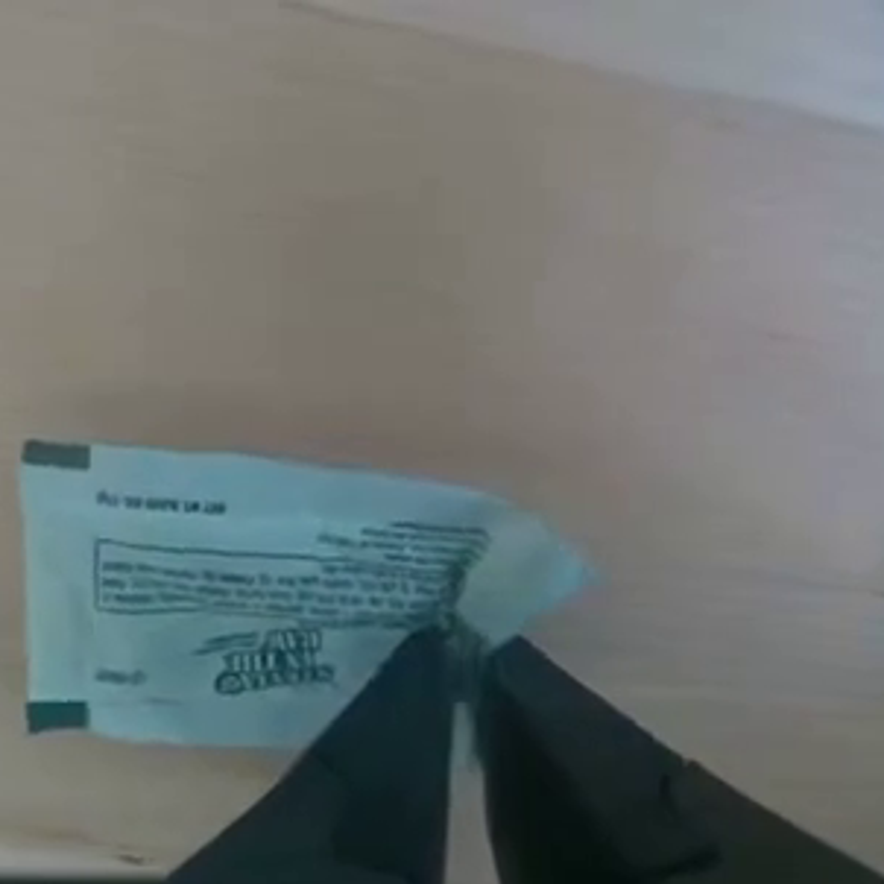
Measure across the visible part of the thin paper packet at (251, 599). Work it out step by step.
Physical size ≈ 5.4 cm
Edges: (27, 588), (539, 614)
Size in pixels = √((539 − 27)² + (614 − 588)²) = 513 px
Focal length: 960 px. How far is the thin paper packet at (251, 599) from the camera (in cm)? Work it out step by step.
Depth = focal length × physical size / size in pixels = 960 × 5.4 / 513 = 10.1 cm
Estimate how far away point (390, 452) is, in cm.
9.7
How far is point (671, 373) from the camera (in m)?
0.10
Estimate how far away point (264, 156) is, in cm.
8.9
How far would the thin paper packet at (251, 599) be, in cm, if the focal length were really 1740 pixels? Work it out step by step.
Depth = focal length × physical size / size in pixels = 1740 × 5.4 / 513 = 18.3 cm
